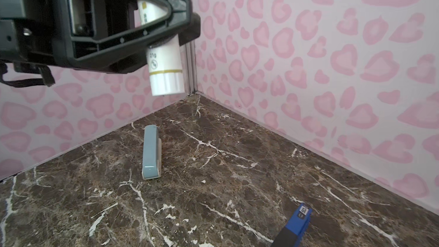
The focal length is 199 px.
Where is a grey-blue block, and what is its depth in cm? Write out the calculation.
Location: (151, 152)
Opposite edges: (151, 124), (151, 178)
Apparent span = 178 - 124 = 54 px
Actual span ≈ 14.8 cm
Depth = focal length * actual span / apparent span = 199 * 14.8 / 54 = 54.5 cm
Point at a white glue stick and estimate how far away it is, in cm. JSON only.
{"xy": [165, 72], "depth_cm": 14.0}
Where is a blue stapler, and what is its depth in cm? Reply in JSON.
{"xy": [291, 244], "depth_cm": 32.3}
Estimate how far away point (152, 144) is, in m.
0.52
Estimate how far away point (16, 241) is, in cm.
38.8
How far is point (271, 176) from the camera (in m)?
0.50
